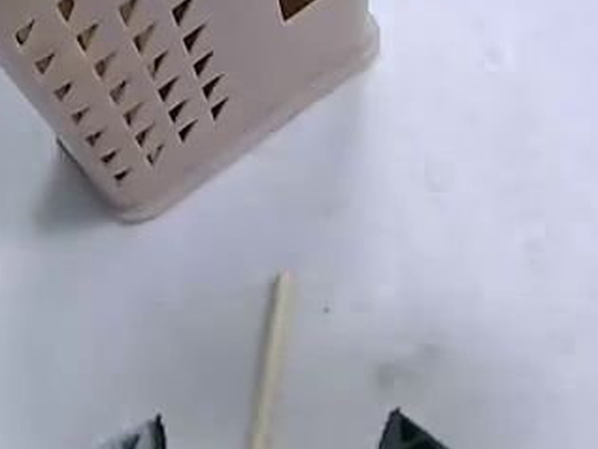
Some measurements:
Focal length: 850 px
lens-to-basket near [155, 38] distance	0.293m
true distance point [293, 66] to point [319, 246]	0.075m
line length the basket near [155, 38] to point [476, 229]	0.144m
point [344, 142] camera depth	0.367m
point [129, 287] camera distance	0.354m
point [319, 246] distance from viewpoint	0.349m
